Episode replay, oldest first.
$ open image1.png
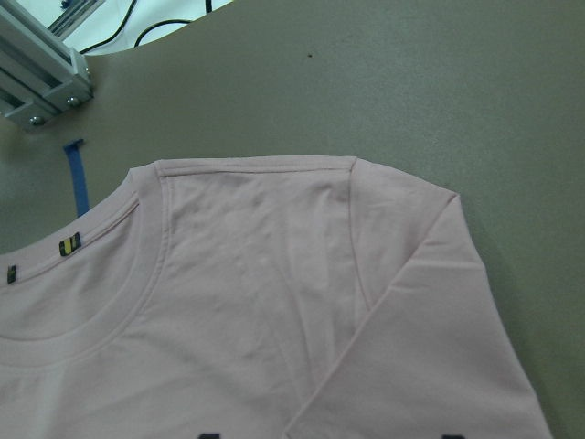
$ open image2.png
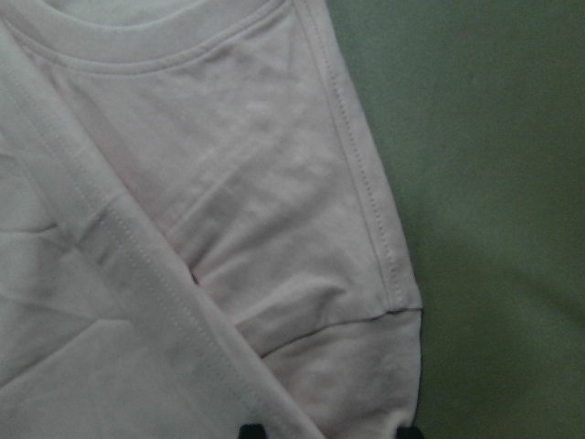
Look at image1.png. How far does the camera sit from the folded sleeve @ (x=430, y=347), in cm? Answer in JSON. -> {"estimate_cm": 21.2}
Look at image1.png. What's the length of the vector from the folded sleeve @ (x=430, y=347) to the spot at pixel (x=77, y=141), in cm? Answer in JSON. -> {"estimate_cm": 27.8}
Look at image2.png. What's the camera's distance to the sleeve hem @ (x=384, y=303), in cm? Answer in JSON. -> {"estimate_cm": 14.9}
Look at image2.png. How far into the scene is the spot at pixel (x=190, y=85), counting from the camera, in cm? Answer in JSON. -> {"estimate_cm": 16.6}
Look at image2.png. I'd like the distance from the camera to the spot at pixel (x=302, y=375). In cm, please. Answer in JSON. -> {"estimate_cm": 15.0}
